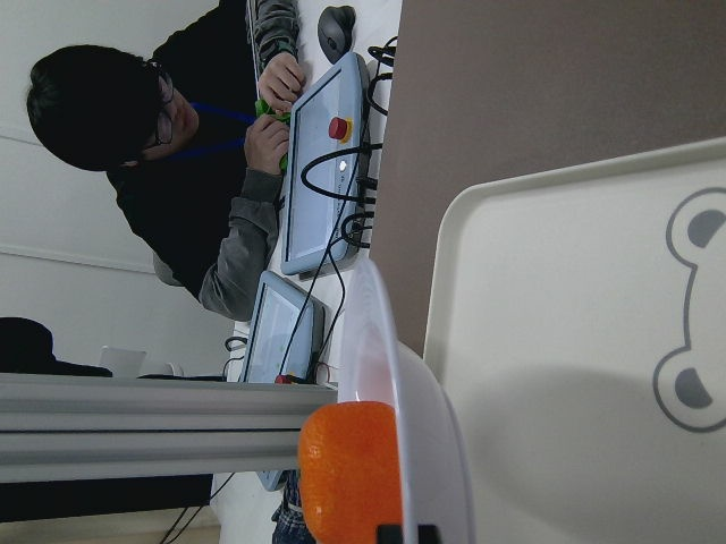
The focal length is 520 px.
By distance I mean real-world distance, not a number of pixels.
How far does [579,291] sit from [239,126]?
96.2 cm

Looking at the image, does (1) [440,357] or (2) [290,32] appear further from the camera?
(2) [290,32]

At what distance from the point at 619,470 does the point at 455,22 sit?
334 mm

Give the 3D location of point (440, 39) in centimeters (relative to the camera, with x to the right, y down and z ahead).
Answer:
(6.1, -18.6, 42.1)

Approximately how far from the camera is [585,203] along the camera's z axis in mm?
281

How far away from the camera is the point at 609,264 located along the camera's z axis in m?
0.264

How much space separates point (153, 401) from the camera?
36.3 centimetres

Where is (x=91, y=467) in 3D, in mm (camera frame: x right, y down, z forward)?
(-179, 129, 342)

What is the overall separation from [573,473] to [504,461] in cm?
4.7

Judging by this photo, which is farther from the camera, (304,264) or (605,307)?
(304,264)

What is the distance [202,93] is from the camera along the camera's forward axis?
1.114 m

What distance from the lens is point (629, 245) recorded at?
0.842 ft

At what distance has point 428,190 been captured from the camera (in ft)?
1.336

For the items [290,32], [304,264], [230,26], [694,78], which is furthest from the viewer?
[230,26]

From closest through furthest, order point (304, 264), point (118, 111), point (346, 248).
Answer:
point (346, 248)
point (304, 264)
point (118, 111)

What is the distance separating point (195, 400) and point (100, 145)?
0.738 m

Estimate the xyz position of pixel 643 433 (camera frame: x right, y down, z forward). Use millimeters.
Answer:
(126, 74, 237)

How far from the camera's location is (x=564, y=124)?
30.3cm

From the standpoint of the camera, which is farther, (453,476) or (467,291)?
(467,291)

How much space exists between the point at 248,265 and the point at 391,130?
597mm

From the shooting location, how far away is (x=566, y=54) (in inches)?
12.14

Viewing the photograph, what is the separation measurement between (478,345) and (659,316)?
117 mm

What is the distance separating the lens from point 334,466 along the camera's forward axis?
0.640ft
